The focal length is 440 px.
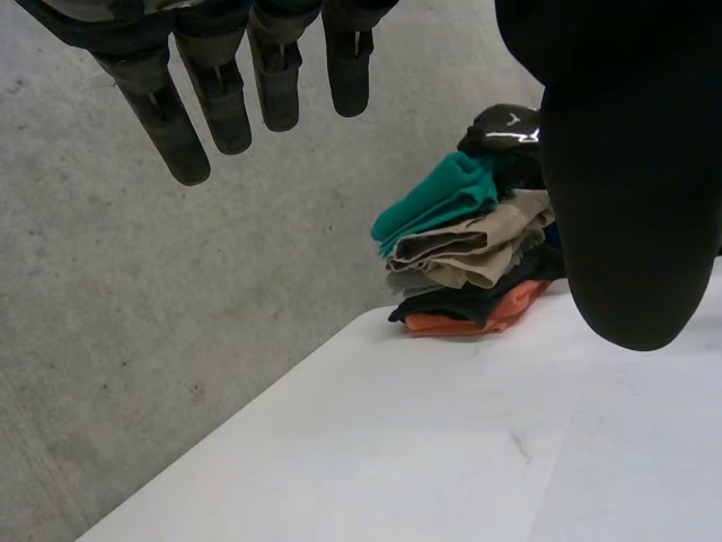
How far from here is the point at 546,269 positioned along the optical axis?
704 millimetres

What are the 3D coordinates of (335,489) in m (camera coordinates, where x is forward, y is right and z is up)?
(0.449, -0.027, -0.219)

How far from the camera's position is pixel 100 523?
579 mm

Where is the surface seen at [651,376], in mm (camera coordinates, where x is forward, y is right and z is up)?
(433, 285, -100)

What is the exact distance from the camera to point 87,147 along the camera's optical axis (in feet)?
2.123

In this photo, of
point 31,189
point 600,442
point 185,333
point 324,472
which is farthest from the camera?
point 185,333

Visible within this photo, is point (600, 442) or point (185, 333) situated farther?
point (185, 333)

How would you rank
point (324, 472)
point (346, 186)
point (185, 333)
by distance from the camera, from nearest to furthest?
point (324, 472) < point (185, 333) < point (346, 186)

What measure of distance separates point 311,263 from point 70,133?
477 millimetres

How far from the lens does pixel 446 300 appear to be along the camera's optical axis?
0.667m

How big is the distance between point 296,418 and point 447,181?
398 millimetres

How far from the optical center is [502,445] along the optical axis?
1.376ft

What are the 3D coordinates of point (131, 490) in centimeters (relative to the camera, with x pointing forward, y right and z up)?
(62.0, -32.6, -30.5)

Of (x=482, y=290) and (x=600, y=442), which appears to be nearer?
(x=600, y=442)

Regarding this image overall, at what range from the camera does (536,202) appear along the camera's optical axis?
0.623 m

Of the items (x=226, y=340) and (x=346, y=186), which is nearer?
(x=226, y=340)

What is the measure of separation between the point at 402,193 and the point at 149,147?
69.1 cm

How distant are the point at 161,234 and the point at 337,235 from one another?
0.408m

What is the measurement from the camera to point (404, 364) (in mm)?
670

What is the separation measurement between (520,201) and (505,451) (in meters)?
0.348

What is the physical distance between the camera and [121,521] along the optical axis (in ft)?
1.846

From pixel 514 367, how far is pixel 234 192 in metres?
0.578

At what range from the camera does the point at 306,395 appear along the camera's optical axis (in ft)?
2.318
